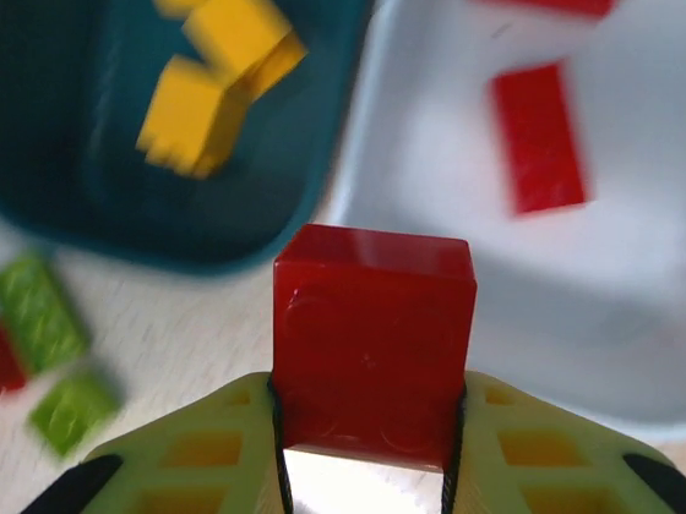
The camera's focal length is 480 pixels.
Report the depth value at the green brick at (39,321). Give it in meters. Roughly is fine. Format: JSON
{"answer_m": 0.26}
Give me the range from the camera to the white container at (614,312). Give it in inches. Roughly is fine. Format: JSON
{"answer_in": 9}
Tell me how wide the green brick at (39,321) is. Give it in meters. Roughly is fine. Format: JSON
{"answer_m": 0.04}
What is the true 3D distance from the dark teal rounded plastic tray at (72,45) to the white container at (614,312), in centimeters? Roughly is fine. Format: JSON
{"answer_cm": 30}
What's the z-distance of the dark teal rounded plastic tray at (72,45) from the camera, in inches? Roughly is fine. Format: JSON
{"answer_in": 10}
